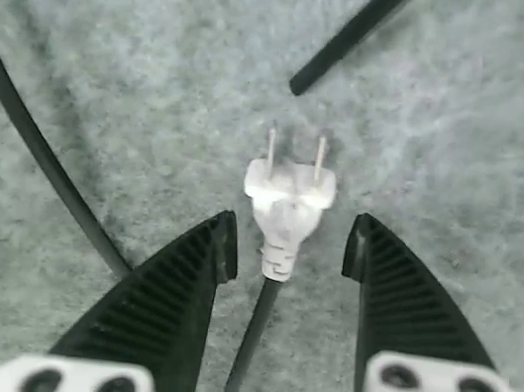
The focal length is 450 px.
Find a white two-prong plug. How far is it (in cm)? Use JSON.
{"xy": [290, 194], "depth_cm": 12.8}
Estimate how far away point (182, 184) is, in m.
0.134
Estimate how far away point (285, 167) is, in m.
0.130
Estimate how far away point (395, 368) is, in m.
0.075
